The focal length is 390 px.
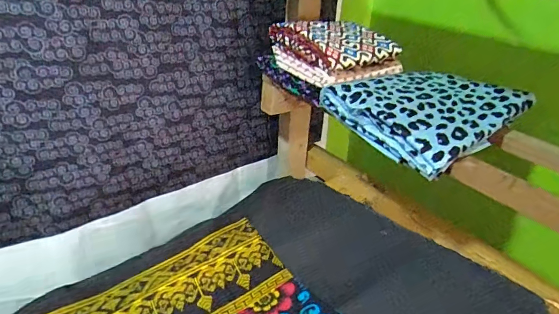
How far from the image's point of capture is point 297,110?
811mm

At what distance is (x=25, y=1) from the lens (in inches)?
20.27

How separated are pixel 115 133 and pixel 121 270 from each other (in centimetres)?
23.8

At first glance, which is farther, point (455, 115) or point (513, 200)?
point (455, 115)

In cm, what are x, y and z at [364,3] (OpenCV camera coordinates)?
(20.6, -37.2, 94.9)

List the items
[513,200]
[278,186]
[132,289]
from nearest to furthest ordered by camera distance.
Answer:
[513,200]
[132,289]
[278,186]

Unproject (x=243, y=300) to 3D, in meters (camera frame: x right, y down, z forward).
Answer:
(-0.052, 0.206, 0.559)

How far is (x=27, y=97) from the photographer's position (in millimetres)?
566

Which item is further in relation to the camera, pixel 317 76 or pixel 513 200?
pixel 317 76

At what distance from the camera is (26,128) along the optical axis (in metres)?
0.58

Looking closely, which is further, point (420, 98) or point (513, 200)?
point (420, 98)

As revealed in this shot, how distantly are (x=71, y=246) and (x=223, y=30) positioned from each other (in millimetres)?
491

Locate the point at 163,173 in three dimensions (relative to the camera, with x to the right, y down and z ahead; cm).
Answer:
(-22.7, 3.3, 77.1)

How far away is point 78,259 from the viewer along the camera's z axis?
733 millimetres

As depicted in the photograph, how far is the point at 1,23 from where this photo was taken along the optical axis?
51.2 cm

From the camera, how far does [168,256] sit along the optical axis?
57.7cm

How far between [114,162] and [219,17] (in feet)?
1.05

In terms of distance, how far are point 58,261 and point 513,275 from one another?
0.78 metres

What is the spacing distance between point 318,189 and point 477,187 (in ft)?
1.21

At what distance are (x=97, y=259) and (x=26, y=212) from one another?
0.17 meters

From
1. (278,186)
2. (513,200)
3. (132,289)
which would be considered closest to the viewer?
(513,200)

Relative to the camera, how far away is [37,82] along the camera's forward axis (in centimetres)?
56.5

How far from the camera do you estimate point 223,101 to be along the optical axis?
31.28 inches
